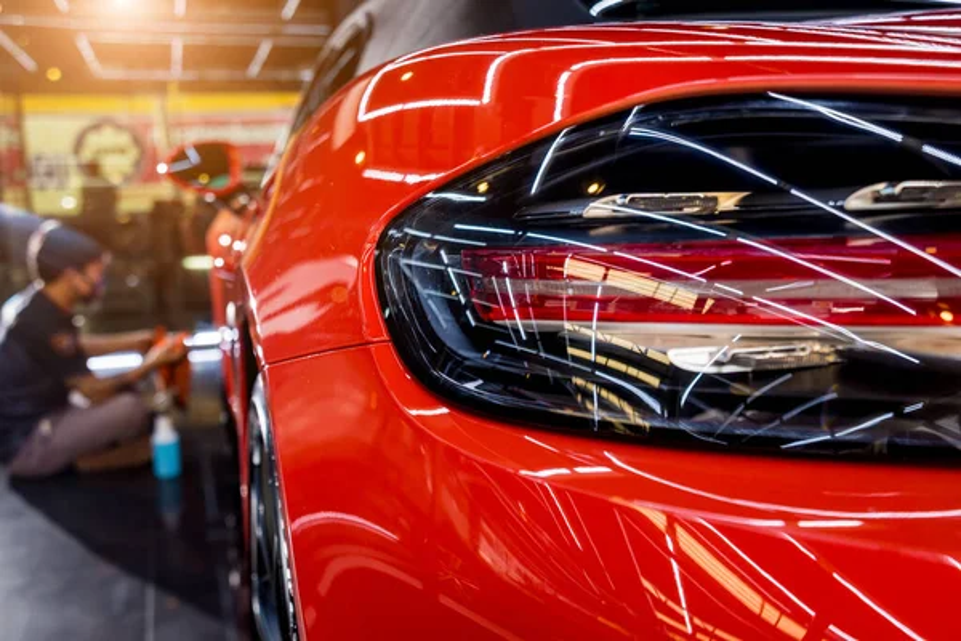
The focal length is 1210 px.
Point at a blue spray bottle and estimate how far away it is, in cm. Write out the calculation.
Pixel: (165, 449)
Endpoints: (162, 414), (168, 478)
Size in the image = √((168 − 162)² + (478 − 414)²) = 64 px
True size ≈ 18.6 cm
Distance from the camera = focal length × true size ÷ size in the image = 1210 × 18.6 ÷ 64 = 351.7 cm
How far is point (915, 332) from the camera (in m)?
1.72
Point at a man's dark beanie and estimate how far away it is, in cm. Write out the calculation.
Pixel: (60, 250)
Endpoints: (28, 253), (101, 247)
Size in the image = √((101 − 28)² + (253 − 247)²) = 73 px
True size ≈ 23.0 cm
Distance from the camera = focal length × true size ÷ size in the image = 1210 × 23.0 ÷ 73 = 381.2 cm
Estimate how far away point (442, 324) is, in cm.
182.2
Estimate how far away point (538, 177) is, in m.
1.78
